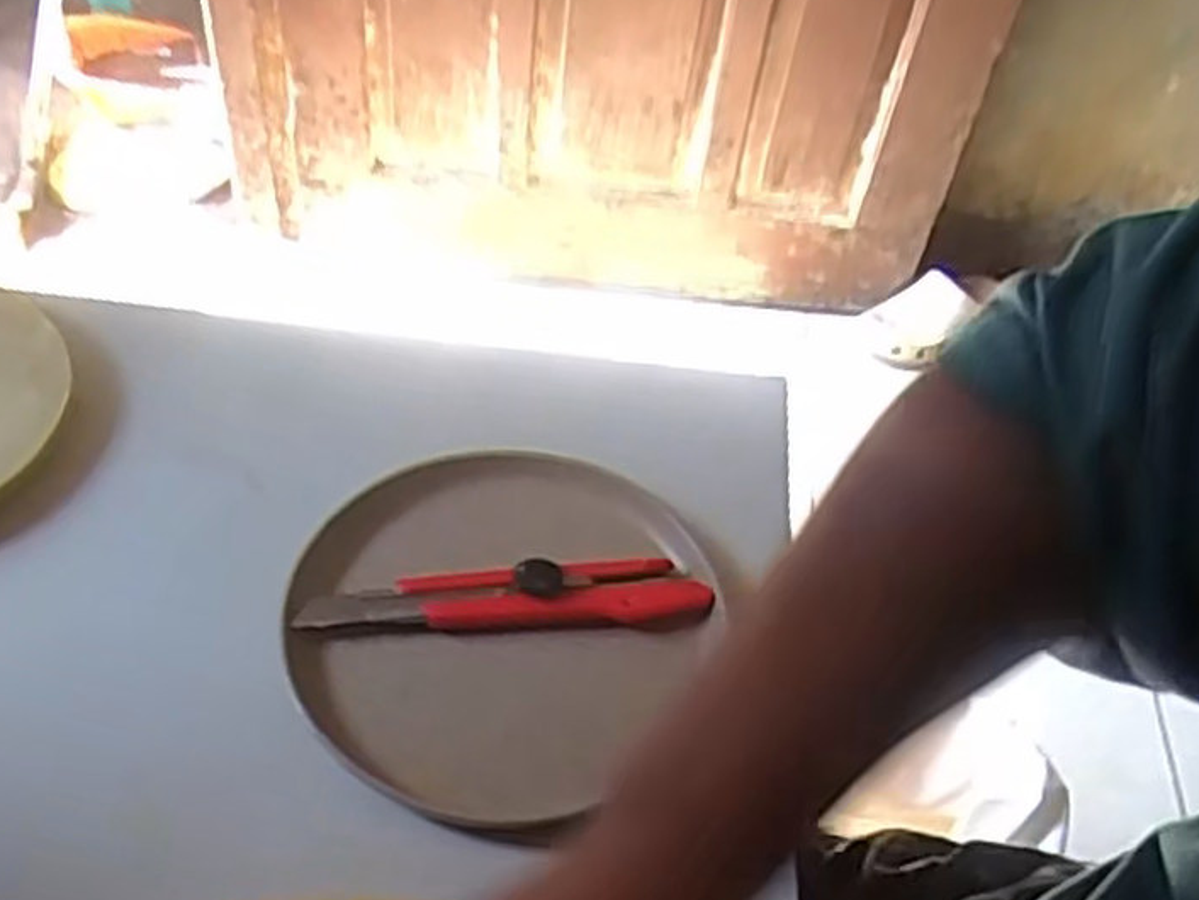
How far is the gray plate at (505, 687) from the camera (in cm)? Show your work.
Edge pixels: (618, 473), (389, 798)
Actual size: about 17.4 cm
Size in the image = sqrt((618 - 389)^2 + (798 - 473)^2) = 398 px
Focal length: about 1180 px
Depth = focal length * actual size / size in the image = 1180 * 17.4 / 398 = 51.6 cm
